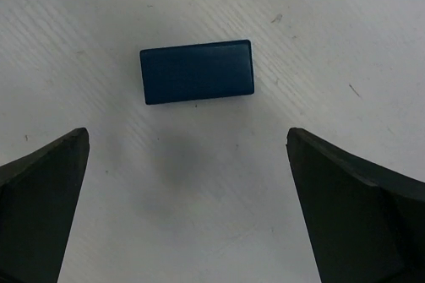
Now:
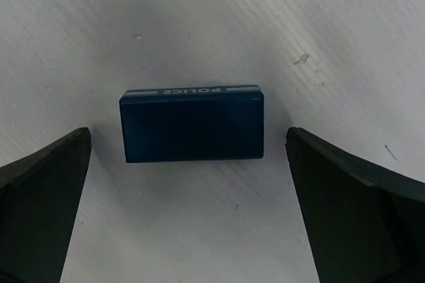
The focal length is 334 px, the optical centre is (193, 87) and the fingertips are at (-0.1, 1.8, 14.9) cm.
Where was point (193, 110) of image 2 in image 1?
[198, 56]
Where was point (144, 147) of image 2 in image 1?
[160, 88]
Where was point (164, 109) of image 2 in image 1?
[175, 56]
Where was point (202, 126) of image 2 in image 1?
[205, 69]
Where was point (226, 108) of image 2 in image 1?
[222, 53]
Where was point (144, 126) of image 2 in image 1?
[159, 70]
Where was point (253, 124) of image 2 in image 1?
[244, 65]
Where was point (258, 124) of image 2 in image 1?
[248, 66]
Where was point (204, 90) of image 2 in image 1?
[205, 43]
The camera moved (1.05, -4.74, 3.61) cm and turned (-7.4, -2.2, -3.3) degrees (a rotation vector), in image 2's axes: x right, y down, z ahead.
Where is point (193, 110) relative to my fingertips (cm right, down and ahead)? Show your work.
In image 1: (198, 56)
Lens distortion: small
Without the rotation = (198, 56) rotated by (7.4, 2.2, 3.3) degrees = (214, 12)
Disparity in y = 12 - 110 = -98 px
Pixels from centre = 12 - 87 = -75 px
Depth = (focal length × move down - pixels from centre × move ahead) / disparity = (334 × (-4.74) - (-75) × 3.61) / (-98) = (-1583.16 - (-270.75)) / (-98) = -1312.41 / (-98) = 13.4 cm
Right of the camera = (x - centre x) × depth / focal length = (193 - 193) × 13.4 / 334 = 0.0 cm
Down from the camera = (y - centre y) × depth / focal length = (110 - 87) × 13.4 / 334 = 0.9 cm
From the fingertips = (right, down, depth) - fingertips = (0.0, 0.9, 13.4) - (-0.1, 1.8, 14.9) = (0.1, -0.9, -1.5) cm
Between the fingers? maybe
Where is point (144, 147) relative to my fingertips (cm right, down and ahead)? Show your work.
In image 1: (160, 88)
Lens distortion: small
Without the rotation = (160, 88) rotated by (7.4, 2.2, 3.3) degrees = (174, 43)
Disparity in y = 43 - 147 = -104 px
Pixels from centre = 43 - 87 = -44 px
Depth = (focal length × move down - pixels from centre × move ahead) / disparity = (334 × (-4.74) - (-44) × 3.61) / (-104) = (-1583.16 - (-158.84)) / (-104) = -1424.32 / (-104) = 13.7 cm
Right of the camera = (x - centre x) × depth / focal length = (144 - 193) × 13.7 / 334 = -2.0 cm
Down from the camera = (y - centre y) × depth / focal length = (147 - 87) × 13.7 / 334 = 2.5 cm
From the fingertips = (right, down, depth) - fingertips = (-2.0, 2.5, 13.7) - (-0.1, 1.8, 14.9) = (-1.9, 0.7, -1.2) cm
Between the fingers? yes
